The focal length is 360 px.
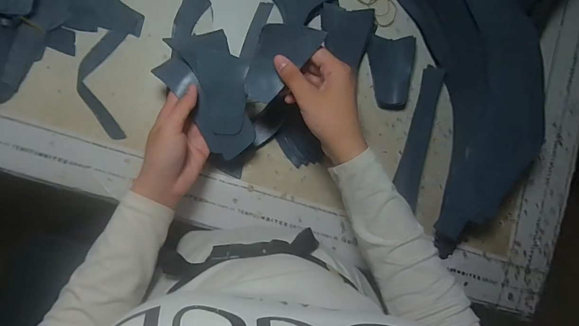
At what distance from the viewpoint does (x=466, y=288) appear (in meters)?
0.49

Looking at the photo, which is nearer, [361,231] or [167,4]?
[361,231]

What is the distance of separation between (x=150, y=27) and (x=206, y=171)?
19.8cm

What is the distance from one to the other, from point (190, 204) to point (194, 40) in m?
0.20

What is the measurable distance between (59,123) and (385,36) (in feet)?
1.43

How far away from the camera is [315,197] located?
47.0 cm

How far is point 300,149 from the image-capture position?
1.543ft

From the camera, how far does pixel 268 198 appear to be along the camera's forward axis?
0.46 m

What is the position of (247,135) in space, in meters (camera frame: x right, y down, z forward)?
(-0.047, -0.031, 0.404)

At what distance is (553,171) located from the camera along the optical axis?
51.3 centimetres

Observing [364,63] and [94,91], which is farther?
[364,63]

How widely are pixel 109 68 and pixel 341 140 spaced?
1.026ft

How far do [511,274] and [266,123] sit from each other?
0.40m

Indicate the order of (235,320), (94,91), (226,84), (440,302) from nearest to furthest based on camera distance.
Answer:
1. (235,320)
2. (440,302)
3. (226,84)
4. (94,91)

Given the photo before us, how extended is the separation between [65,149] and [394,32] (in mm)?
457

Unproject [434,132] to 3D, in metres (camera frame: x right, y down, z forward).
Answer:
(0.204, -0.042, 0.504)

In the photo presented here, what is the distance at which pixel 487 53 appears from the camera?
43.3 centimetres

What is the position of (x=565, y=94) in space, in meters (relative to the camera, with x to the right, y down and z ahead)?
(0.405, -0.101, 0.526)

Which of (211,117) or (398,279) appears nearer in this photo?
(398,279)

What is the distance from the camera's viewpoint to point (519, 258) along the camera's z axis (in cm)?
50.2

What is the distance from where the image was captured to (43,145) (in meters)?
0.43

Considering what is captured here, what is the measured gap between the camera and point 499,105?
428 mm

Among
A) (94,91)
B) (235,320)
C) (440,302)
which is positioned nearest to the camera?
(235,320)
